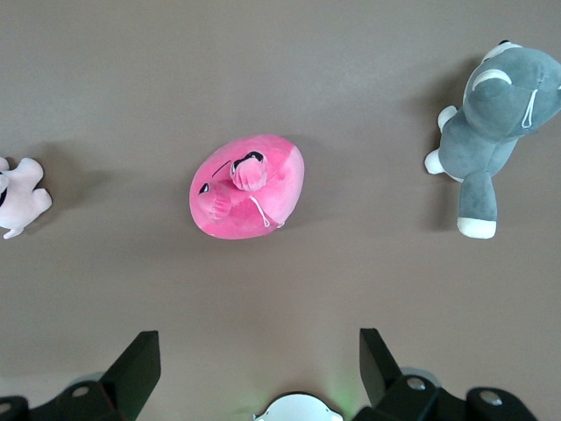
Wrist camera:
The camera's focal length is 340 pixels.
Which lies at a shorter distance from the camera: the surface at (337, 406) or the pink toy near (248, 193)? the pink toy near (248, 193)
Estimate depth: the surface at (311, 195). roughly 60.2 centimetres
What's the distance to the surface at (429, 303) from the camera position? roughly 65.2 centimetres
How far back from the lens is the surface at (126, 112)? roughly 57.2 centimetres
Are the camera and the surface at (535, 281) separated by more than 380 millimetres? yes
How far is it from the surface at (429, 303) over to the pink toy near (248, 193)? roughly 43.7 centimetres
